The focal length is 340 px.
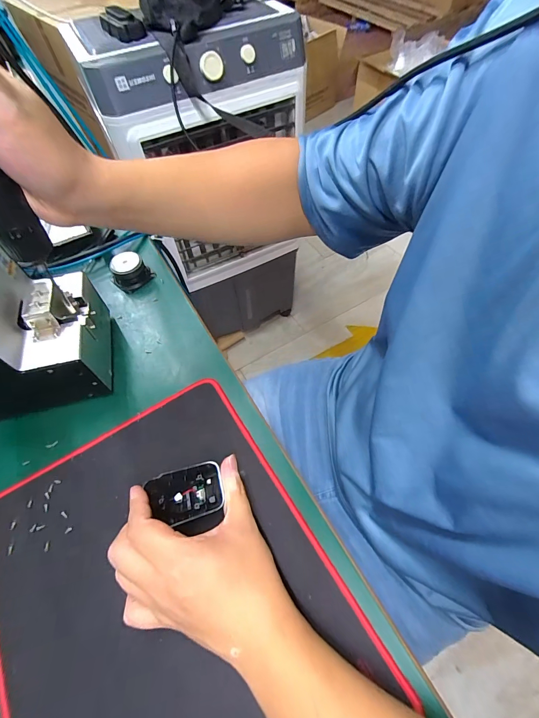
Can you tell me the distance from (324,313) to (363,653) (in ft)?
3.798

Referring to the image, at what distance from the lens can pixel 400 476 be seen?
325 millimetres

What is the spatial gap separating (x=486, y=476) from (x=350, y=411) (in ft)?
0.606

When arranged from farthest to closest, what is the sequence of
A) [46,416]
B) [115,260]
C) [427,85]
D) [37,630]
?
[115,260], [46,416], [37,630], [427,85]

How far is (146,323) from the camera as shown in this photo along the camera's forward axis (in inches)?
17.43

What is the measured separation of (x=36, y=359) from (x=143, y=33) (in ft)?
2.016

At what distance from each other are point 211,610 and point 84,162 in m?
0.328

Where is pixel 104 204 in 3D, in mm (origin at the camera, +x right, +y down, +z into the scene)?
(-129, -120, 261)

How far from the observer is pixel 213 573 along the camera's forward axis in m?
0.235

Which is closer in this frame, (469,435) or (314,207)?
(469,435)

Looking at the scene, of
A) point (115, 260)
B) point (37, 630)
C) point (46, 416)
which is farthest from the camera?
point (115, 260)

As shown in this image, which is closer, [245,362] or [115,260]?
[115,260]

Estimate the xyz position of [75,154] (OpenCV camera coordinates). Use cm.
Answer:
(-13.4, -14.1, 23.2)

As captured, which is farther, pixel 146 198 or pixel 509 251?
pixel 146 198

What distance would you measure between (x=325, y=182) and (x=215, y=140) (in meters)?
0.468

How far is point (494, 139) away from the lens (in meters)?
0.213

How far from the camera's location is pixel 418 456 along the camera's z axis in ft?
1.036

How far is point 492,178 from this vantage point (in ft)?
0.720

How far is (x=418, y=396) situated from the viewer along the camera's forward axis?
1.021ft

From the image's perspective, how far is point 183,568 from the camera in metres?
0.233

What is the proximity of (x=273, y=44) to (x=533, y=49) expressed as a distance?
2.016 feet

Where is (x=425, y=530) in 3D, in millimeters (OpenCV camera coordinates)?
(145, 160, 311)

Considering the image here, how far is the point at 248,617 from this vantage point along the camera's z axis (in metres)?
0.232
